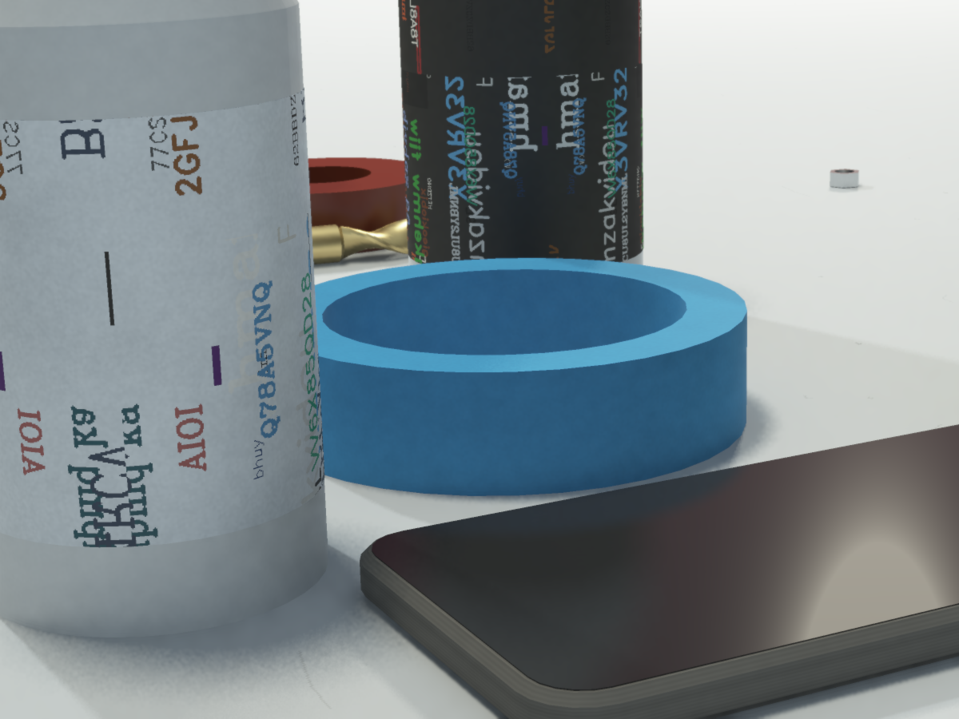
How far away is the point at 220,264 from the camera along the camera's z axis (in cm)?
29.1

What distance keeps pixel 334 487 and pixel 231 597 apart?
0.066 m

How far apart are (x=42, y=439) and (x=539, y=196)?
20.1 cm

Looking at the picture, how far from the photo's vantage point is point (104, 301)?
286 millimetres

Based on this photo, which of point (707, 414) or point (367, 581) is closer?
point (367, 581)

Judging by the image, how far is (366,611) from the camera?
12.10 inches

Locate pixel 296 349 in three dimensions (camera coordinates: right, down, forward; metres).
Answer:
(-0.029, -0.002, 0.307)

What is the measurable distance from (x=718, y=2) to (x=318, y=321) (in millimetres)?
1077

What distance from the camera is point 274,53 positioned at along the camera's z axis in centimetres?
29.3

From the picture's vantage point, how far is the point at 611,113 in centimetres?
47.3

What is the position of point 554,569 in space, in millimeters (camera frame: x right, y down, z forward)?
(12, 33, 300)

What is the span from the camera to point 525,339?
44.3 centimetres

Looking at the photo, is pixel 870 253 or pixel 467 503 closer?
pixel 467 503

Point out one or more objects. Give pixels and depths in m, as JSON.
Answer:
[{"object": "nut", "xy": [844, 178], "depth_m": 0.660}]

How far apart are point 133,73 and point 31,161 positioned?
20mm

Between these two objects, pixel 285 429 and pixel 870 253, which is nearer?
pixel 285 429

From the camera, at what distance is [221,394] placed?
295 mm

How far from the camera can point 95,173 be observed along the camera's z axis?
281mm
